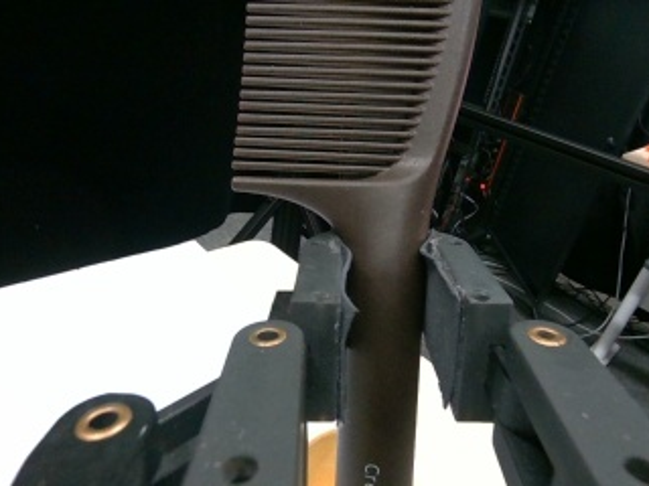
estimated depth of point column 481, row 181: 1831 millimetres
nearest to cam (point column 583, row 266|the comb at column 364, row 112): the comb at column 364, row 112
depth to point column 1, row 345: 336 millimetres
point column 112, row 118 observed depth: 632 millimetres
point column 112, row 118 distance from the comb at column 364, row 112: 639 millimetres
